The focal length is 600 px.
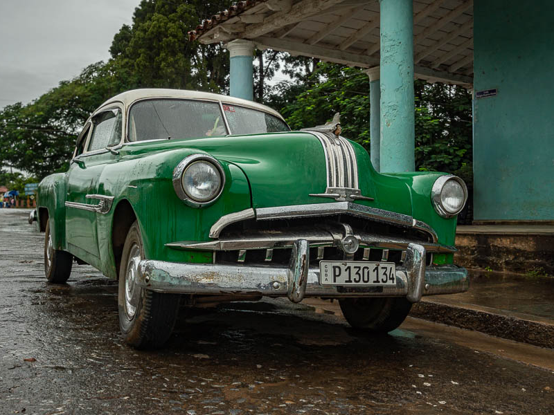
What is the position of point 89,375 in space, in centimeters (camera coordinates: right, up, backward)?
(-91, -82, -290)

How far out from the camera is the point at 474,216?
9.05 meters

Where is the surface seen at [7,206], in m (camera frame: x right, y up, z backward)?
(-29.11, 0.11, -65.02)

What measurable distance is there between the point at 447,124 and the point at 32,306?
1115cm

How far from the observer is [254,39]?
10.0 m

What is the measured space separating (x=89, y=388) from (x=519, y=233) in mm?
5095

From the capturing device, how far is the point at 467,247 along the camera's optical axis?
696cm

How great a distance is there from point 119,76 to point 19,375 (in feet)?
92.2

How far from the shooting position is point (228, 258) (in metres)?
3.07

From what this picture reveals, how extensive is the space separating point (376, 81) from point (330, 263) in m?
9.35

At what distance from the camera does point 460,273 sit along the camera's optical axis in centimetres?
362

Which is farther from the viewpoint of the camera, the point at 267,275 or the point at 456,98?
the point at 456,98

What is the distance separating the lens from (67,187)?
5251 mm

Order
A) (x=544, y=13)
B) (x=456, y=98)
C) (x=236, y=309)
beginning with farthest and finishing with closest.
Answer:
(x=456, y=98), (x=544, y=13), (x=236, y=309)

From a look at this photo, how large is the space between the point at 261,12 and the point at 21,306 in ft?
20.7

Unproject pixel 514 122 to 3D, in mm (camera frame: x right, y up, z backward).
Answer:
(3391, 1209, -8516)

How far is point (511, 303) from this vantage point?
4.69 m

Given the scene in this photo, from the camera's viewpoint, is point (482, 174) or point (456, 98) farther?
point (456, 98)

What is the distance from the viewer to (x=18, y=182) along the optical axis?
194 feet

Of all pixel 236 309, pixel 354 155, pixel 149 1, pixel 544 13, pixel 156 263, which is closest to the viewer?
pixel 156 263

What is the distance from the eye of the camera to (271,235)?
3.13 meters

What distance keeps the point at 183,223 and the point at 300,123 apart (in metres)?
13.8
